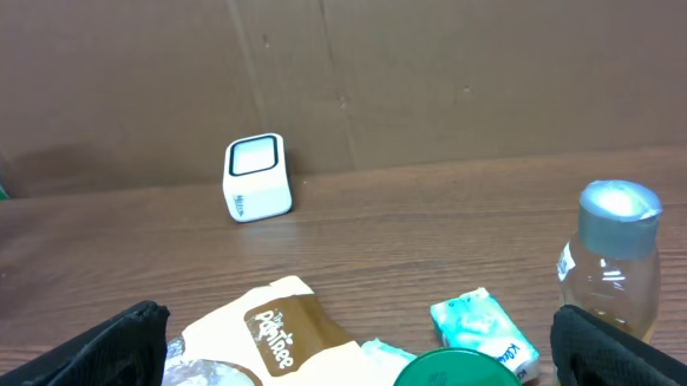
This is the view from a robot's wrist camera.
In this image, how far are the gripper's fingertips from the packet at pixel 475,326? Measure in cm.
21.7 cm
